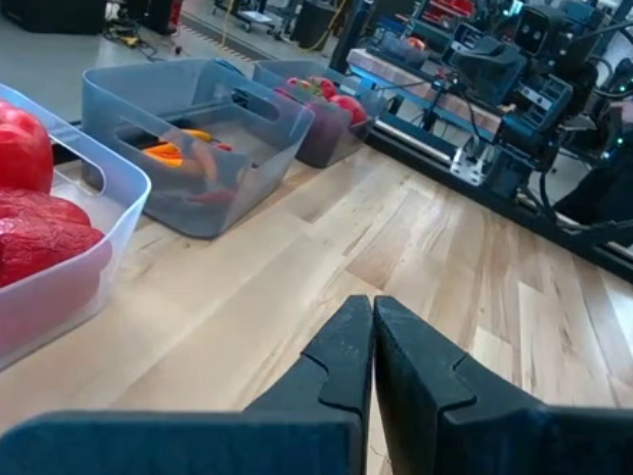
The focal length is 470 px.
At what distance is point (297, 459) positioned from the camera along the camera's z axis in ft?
0.12

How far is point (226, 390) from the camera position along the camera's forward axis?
0.26 meters

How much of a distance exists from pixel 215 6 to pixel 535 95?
5506mm

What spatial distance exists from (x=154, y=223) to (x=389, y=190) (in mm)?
336

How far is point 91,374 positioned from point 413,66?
174.0 centimetres

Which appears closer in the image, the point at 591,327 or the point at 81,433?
the point at 81,433

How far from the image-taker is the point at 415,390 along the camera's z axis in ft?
0.23

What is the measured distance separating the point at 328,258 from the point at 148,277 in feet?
0.53

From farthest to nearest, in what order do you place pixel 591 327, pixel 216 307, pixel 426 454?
pixel 591 327 > pixel 216 307 > pixel 426 454

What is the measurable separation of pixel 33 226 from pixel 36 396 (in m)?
0.08

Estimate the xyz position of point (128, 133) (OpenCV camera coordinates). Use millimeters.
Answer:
(-142, -79, 357)

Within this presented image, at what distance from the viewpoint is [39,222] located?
21.8 cm

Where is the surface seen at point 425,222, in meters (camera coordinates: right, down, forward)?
(0.133, -0.019, 0.567)

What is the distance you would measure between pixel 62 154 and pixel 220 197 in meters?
0.13

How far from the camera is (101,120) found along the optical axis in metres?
0.34

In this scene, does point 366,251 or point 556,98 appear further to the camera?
point 556,98

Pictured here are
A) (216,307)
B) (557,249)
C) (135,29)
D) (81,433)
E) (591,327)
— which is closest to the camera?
(81,433)

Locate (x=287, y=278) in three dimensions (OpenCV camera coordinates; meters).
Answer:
(-0.023, 0.032, 0.367)

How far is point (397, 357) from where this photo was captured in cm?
7.8

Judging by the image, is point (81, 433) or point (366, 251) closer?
point (81, 433)

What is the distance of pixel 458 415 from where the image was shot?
2.21 inches

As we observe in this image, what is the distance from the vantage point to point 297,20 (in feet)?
17.66

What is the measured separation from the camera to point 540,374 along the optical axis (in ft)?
1.26
